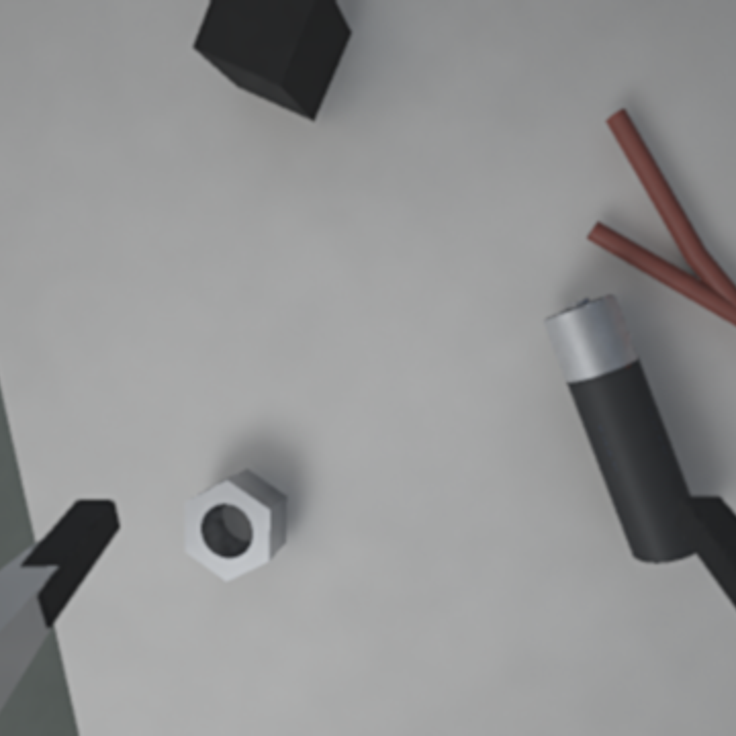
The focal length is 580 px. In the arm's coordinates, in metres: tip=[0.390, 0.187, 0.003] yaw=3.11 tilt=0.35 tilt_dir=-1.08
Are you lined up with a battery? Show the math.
Battery: at (622, 426)
Spot straight below the gripper: (432, 446)
Gap right in the picture ~ 0.048 m
Gap up in the picture ~ 0.011 m
Picture right, in the arm's axes = (cos(yaw), sin(yaw)) = (cos(3.11), sin(3.11)) = (-1.000, 0.032)
Picture up, in the arm's axes = (-sin(yaw), cos(yaw)) = (-0.032, -1.000)
Move = gap right * picture right + gap up * picture up = 0.048 * (-1.000, 0.032) + 0.011 * (-0.032, -1.000) = (-0.048, -0.009) m
Goal = tip + move = (0.390, 0.187) + (-0.048, -0.009) = (0.342, 0.178) m
Length of the move = sqrt((-0.048)**2 + (-0.009)**2) = 0.049 m
Lined up (within 0.02 m)? 0.049 >= 0.02, so no
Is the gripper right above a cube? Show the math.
Cube: at (277, 48)
Spot straight below the gripper: (432, 446)
Gap right in the picture ~ -0.034 m
Gap up in the picture ~ 0.101 m
Picture right, in the arm's axes = (cos(yaw), sin(yaw)) = (cos(3.11), sin(3.11)) = (-1.000, 0.032)
Picture up, in the arm's axes = (-sin(yaw), cos(yaw)) = (-0.032, -1.000)
Move = gap right * picture right + gap up * picture up = -0.034 * (-1.000, 0.032) + 0.101 * (-0.032, -1.000) = (0.031, -0.102) m
Goal = tip + move = (0.390, 0.187) + (0.031, -0.102) = (0.421, 0.085) m
Length of the move = sqrt(0.031**2 + (-0.102)**2) = 0.107 m
Lined up (within 0.02 m)? 0.107 >= 0.02, so no
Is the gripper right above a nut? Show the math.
Nut: at (221, 540)
Spot straight below the gripper: (432, 446)
Gap right in the picture ~ -0.062 m
Gap up in the picture ~ -0.029 m
Picture right, in the arm's axes = (cos(yaw), sin(yaw)) = (cos(3.11), sin(3.11)) = (-1.000, 0.032)
Picture up, in the arm's axes = (-sin(yaw), cos(yaw)) = (-0.032, -1.000)
Move = gap right * picture right + gap up * picture up = -0.062 * (-1.000, 0.032) + (-0.029) * (-0.032, -1.000) = (0.063, 0.027) m
Goal = tip + move = (0.390, 0.187) + (0.063, 0.027) = (0.453, 0.214) m
Length of the move = sqrt(0.063**2 + 0.027**2) = 0.069 m
Lined up (within 0.02 m)? 0.069 >= 0.02, so no
